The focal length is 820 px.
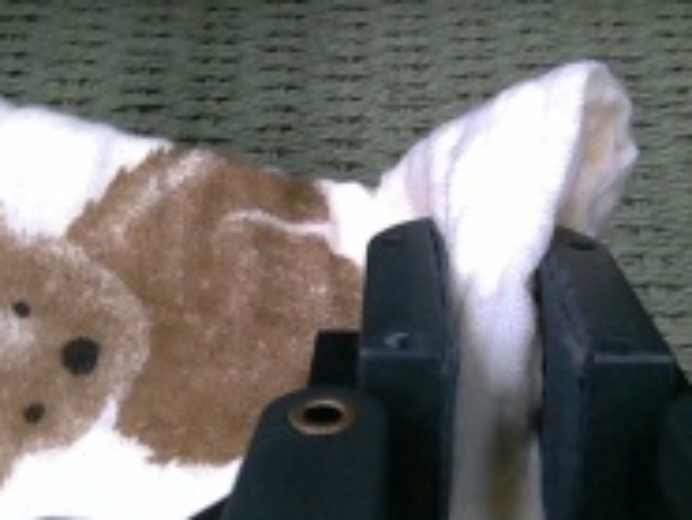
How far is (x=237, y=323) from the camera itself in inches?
3.60

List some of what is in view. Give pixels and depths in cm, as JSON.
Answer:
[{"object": "towel", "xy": [39, 323], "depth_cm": 9.5}]

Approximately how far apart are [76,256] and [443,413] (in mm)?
47

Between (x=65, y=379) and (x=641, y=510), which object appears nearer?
(x=641, y=510)

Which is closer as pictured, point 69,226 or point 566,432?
point 566,432

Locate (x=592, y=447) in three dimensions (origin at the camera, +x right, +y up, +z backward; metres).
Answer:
(0.021, -0.016, -0.070)

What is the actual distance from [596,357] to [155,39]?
0.279 m

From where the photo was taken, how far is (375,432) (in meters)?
0.066

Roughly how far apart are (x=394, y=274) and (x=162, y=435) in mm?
31

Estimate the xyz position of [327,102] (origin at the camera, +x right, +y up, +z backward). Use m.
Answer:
(-0.006, 0.058, -0.298)

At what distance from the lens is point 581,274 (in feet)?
0.277

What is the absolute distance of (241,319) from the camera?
0.300 feet

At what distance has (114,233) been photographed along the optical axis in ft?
0.309

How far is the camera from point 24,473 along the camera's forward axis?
91 mm

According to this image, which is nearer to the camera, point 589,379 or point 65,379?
point 589,379

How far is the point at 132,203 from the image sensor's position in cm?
9.4

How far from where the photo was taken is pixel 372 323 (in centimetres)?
7.6

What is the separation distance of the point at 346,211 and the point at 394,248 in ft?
0.036
